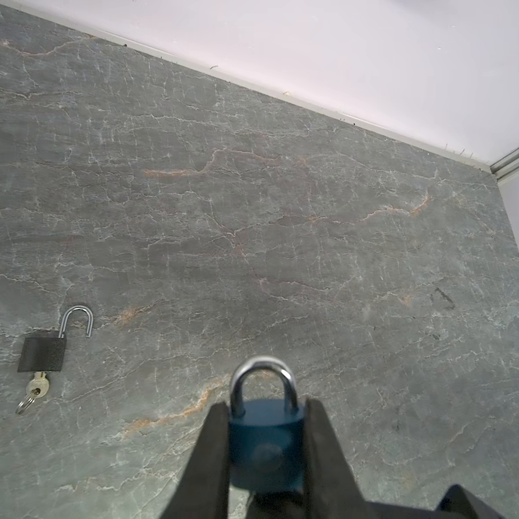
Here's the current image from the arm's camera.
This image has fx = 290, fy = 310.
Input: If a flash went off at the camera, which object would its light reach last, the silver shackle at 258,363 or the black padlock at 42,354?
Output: the black padlock
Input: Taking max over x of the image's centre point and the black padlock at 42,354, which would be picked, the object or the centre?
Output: the centre
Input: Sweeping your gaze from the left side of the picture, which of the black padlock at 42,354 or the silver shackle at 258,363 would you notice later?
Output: the silver shackle
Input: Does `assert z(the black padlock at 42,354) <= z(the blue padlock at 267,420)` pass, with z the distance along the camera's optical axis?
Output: no
